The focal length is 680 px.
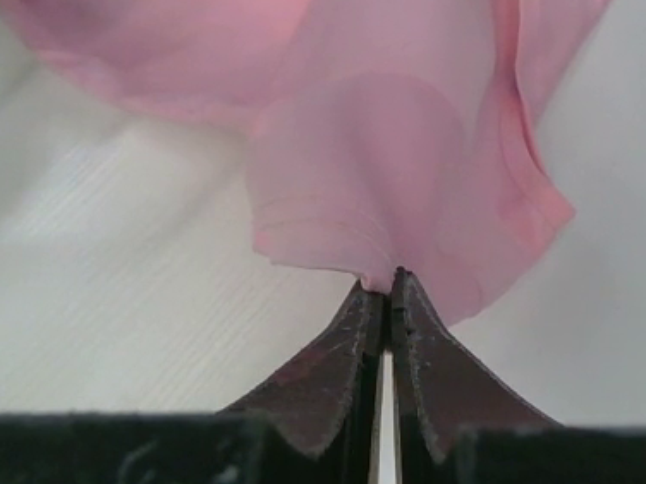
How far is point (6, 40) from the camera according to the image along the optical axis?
0.421 m

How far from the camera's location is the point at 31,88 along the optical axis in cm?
41.6

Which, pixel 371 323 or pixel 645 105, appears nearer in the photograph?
pixel 371 323

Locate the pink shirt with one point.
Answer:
(371,36)

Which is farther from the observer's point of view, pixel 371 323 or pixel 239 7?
pixel 239 7

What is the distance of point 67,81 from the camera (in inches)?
16.33

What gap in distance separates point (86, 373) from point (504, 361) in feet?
0.760

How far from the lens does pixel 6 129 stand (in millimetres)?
414

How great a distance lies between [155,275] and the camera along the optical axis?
0.397 meters

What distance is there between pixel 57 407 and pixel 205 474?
0.391 m

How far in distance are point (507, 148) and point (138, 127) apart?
0.218 m

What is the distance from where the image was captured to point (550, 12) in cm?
39.6

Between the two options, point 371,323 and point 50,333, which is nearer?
point 371,323

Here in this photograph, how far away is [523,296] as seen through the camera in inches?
14.97

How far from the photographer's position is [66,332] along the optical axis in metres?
0.397

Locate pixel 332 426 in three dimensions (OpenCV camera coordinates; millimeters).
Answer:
(1, 19, 71)

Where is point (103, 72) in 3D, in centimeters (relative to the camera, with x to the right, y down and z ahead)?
(-12.7, -10.0, 40.6)

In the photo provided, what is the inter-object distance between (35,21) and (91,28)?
3.4cm
